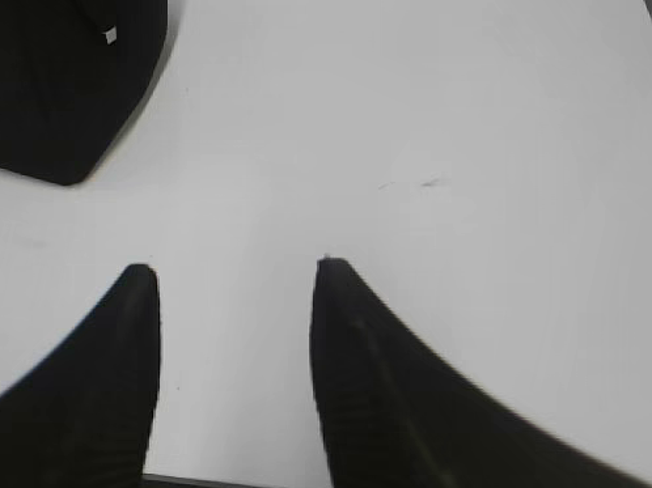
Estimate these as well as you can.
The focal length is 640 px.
[INFO] the bag at (x=21, y=32) axial distance ahead of gripper: 22 centimeters
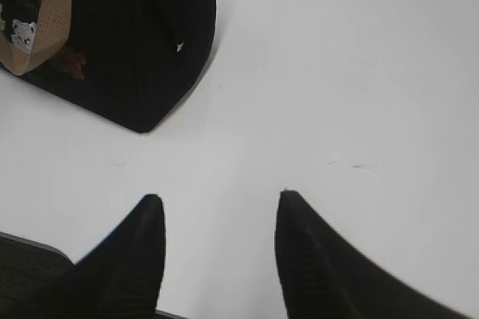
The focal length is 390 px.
[INFO] the black bag at (x=130, y=38) axial distance ahead of gripper: 23 centimeters
